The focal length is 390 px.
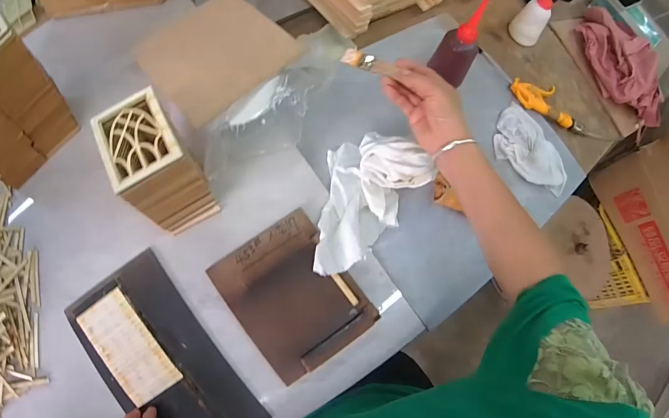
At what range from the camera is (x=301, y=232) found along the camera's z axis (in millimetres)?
478

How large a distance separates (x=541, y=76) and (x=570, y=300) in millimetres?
549

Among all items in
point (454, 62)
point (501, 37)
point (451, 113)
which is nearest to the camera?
point (451, 113)

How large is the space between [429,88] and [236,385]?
1.401 ft

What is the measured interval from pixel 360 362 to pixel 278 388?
106mm

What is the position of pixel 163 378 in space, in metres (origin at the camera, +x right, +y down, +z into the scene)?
(-0.208, 0.212, 0.410)

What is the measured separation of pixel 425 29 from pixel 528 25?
215 millimetres

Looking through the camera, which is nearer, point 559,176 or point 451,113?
point 451,113

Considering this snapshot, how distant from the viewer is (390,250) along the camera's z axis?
0.51 m

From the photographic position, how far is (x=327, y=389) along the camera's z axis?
435 mm

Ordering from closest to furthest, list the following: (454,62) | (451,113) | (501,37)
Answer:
(451,113) < (454,62) < (501,37)

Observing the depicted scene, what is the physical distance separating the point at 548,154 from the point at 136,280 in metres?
0.64

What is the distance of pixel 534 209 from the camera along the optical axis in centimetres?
54.9

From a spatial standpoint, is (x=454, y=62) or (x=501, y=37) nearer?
(x=454, y=62)

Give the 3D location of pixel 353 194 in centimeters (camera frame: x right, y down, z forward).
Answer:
(2.5, -2.0, 50.6)

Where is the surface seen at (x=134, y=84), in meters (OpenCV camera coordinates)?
(-0.287, -0.176, 0.481)

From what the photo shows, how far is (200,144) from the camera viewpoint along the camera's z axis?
0.45 metres

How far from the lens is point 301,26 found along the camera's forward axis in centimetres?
62.7

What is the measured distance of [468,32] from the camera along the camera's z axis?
0.48 meters

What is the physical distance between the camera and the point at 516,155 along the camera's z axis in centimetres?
55.3

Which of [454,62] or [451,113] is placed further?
[454,62]

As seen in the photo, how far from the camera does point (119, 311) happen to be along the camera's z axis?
42.4cm

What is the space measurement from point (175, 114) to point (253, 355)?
31.2cm
